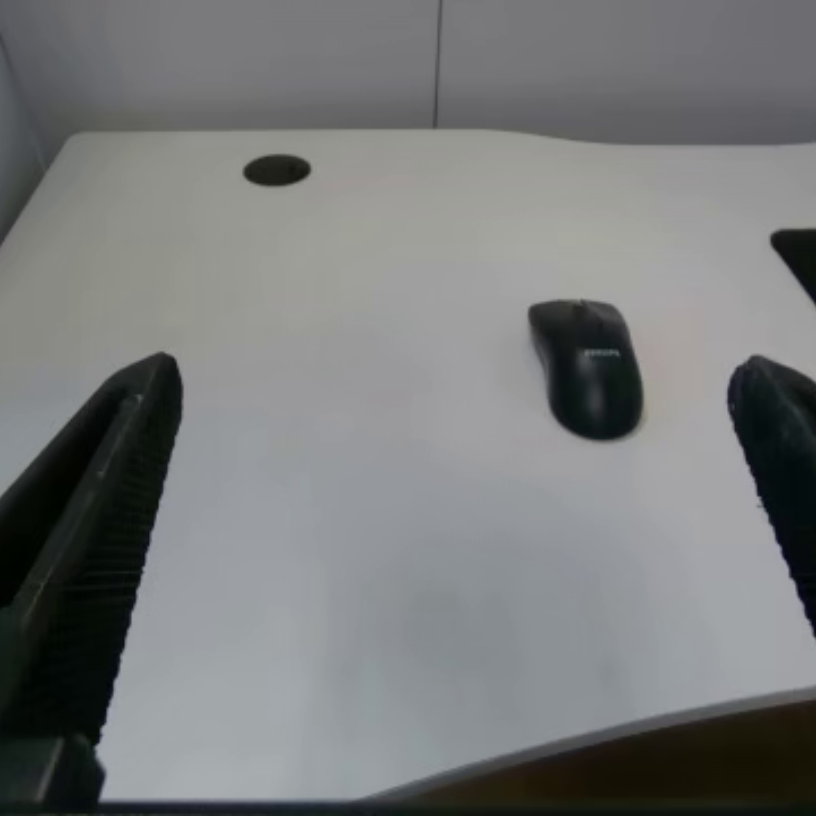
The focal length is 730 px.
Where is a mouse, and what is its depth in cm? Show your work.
Position in the image: (581, 332)
Opposite edges: (547, 378), (633, 357)
Apparent size = √((633 − 547)² + (378 − 357)²) = 89 px
Physical size ≈ 5.0 cm
Distance from the camera = focal length × physical size ÷ apparent size = 730 × 5.0 ÷ 89 = 41.0 cm
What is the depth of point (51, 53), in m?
0.666
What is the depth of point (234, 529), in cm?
36.9
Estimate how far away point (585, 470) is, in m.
0.401
